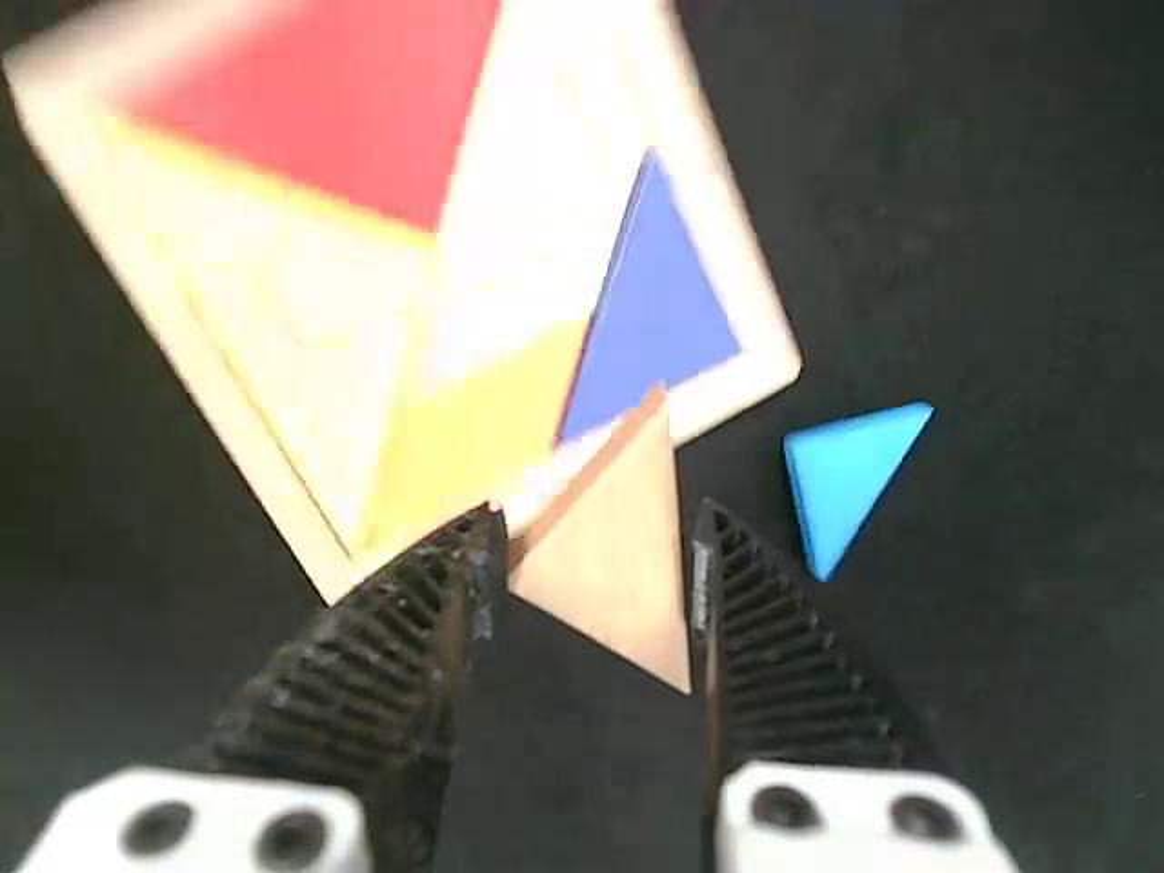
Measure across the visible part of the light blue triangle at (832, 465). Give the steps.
Physical size ≈ 2.6 cm
Edges: (786, 436), (880, 495)
Size in pixels = √((880 - 786)² + (495 - 436)²) = 111 px
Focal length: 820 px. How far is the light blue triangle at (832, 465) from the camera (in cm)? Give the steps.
Depth = focal length · physical size / size in pixels = 820 · 2.6 / 111 = 19.2 cm
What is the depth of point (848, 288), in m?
0.191
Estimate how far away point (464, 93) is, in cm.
17.0
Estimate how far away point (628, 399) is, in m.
0.184
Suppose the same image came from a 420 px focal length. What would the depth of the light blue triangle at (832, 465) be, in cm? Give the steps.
Depth = focal length · physical size / size in pixels = 420 · 2.6 / 111 = 9.8 cm
